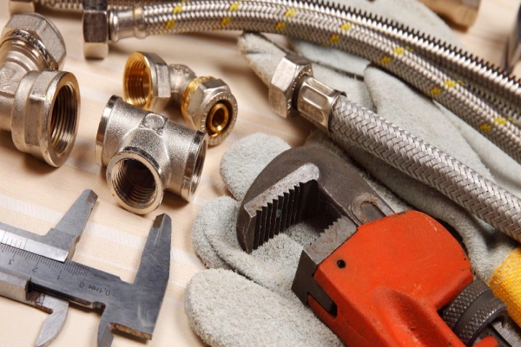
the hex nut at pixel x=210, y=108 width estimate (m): 0.029
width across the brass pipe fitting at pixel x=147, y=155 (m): 0.047
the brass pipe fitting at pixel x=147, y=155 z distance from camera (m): 0.355
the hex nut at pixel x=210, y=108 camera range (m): 0.388
